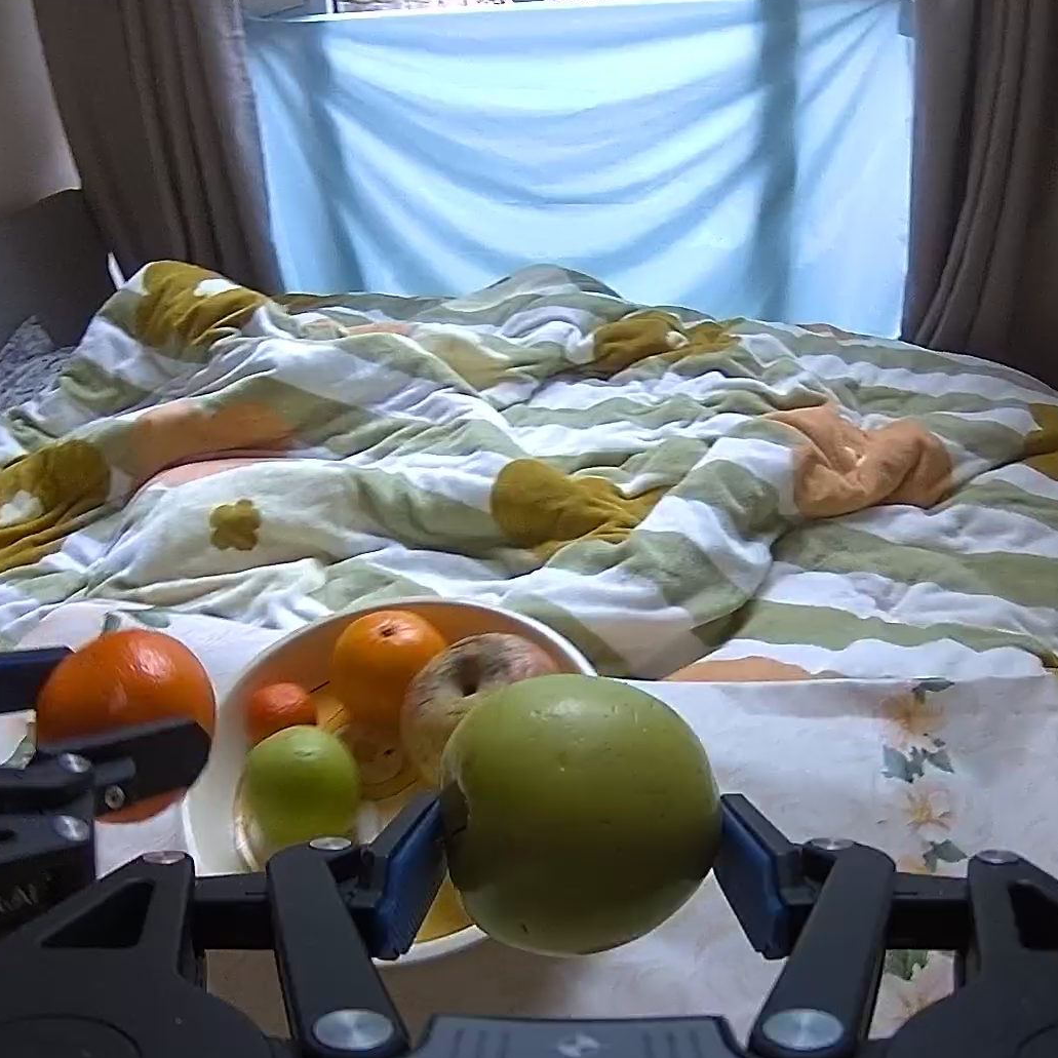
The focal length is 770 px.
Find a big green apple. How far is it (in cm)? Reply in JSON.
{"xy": [583, 813], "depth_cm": 11.1}
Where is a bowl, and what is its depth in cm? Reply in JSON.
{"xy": [217, 808], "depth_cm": 31.5}
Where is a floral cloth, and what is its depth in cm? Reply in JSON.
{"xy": [873, 756], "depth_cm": 34.1}
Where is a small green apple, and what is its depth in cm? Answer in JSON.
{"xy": [301, 782], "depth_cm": 29.2}
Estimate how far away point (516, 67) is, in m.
1.154
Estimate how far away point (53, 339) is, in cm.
125.9
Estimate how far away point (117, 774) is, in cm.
14.1
